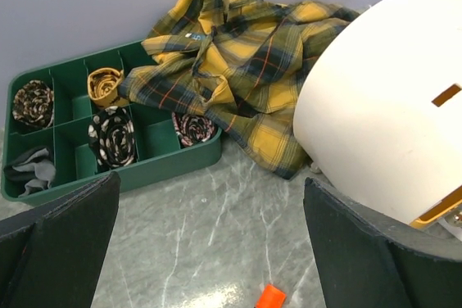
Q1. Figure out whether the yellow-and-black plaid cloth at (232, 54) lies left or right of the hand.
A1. Right.

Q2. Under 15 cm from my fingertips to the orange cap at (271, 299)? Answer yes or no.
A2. No.

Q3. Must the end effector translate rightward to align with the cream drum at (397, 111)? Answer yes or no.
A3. Yes.

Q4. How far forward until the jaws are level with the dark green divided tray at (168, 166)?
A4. ~18.3 cm.

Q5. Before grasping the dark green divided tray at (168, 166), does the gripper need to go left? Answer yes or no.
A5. Yes.

